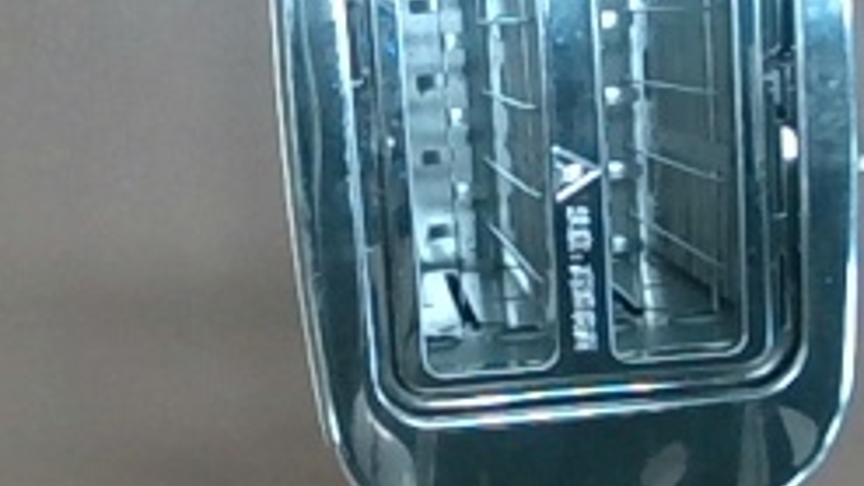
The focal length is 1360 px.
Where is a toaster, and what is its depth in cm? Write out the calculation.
Position in the image: (571, 78)
Endpoints: (280, 116), (853, 83)
Size in pixels = sqrt((853 - 280)**2 + (116 - 83)**2) = 574 px
True size ~ 15.4 cm
Distance = focal length * true size / size in pixels = 1360 * 15.4 / 574 = 36.5 cm
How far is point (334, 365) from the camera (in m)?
0.374
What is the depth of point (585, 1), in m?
0.359
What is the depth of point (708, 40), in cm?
37.6
